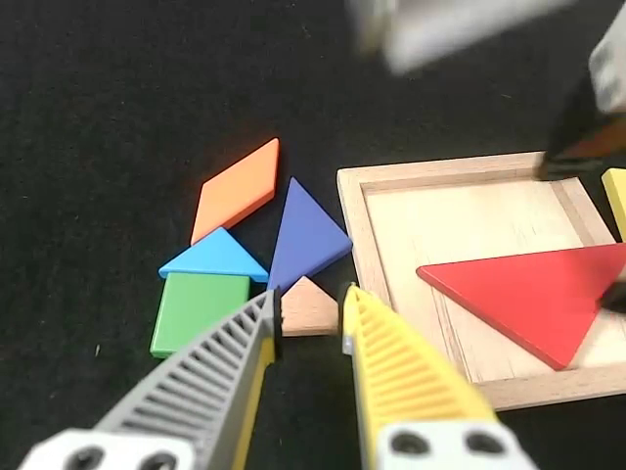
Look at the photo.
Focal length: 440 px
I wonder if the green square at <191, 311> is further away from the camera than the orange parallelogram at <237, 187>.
no
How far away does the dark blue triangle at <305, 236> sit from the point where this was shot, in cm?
Around 20.1 centimeters.
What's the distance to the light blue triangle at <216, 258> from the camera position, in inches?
It's roughly 7.5 inches from the lens.
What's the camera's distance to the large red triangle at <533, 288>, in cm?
Its depth is about 19.1 centimeters.
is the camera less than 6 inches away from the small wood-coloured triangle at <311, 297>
no
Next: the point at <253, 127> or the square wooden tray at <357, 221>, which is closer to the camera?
The square wooden tray at <357, 221> is in front.
